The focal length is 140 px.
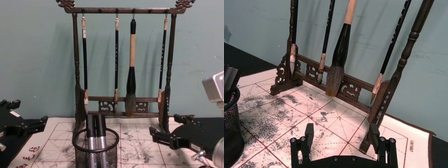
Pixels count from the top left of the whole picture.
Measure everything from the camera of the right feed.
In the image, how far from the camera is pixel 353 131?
289 mm

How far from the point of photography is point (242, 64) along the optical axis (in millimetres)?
475

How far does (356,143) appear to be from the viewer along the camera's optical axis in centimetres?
26.2

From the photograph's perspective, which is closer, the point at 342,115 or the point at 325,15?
the point at 342,115

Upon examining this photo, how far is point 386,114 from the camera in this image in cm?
36.3

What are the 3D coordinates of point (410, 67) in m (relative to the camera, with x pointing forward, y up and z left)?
(0.316, 0.038, -0.174)

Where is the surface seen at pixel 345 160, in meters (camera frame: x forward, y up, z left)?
(0.102, -0.057, -0.008)

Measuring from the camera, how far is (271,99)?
0.334 meters

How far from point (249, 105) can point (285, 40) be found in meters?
0.269

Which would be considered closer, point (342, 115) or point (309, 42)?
point (342, 115)

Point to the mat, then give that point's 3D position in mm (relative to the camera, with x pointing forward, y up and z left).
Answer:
(325, 120), at (303, -81, 21)

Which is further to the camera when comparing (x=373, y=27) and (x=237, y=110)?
(x=373, y=27)

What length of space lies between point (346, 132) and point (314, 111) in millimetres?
89

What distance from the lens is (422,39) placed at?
0.952ft

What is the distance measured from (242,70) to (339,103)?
0.327m

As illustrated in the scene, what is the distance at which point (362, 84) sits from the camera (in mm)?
266

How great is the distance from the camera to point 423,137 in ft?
1.011

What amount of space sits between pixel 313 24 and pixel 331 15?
0.178 metres
